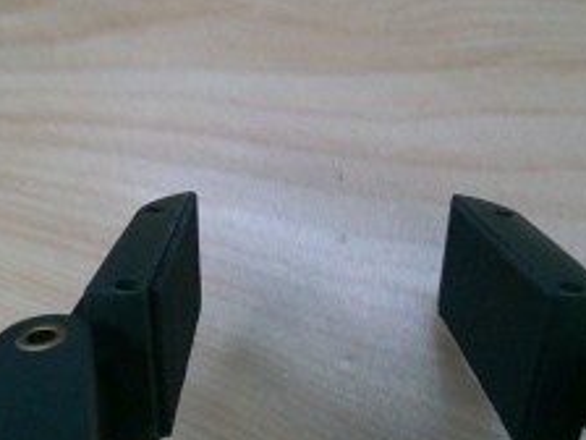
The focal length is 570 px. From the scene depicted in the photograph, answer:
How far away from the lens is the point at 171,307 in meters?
0.079

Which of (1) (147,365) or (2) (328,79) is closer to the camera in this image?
(1) (147,365)

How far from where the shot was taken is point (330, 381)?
4.49 inches

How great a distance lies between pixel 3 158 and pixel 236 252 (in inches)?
2.89

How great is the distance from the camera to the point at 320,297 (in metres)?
0.123

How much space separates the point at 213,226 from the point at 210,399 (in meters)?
0.040

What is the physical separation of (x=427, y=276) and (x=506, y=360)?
1.69 inches

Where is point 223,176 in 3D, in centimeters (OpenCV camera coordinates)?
(-1.7, -1.1, 14.1)

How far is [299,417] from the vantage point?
112mm

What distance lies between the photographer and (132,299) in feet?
0.229

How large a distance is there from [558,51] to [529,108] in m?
0.021

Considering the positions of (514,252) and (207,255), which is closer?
(514,252)

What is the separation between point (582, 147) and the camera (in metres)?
0.133

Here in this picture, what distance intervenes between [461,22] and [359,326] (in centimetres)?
9.1

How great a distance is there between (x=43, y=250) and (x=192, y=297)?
5.8 centimetres

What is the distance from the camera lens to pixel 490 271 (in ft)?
0.276

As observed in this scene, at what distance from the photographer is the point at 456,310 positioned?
11.1 cm

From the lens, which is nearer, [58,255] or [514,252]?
[514,252]

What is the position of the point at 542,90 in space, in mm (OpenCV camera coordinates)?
(62, -32, 142)

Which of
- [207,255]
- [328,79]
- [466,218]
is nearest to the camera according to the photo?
[466,218]

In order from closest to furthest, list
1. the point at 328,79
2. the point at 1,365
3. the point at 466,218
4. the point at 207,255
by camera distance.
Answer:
the point at 1,365, the point at 466,218, the point at 207,255, the point at 328,79

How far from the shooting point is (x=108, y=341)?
0.071m

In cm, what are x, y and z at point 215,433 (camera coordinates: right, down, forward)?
(-1.5, 4.2, 11.2)
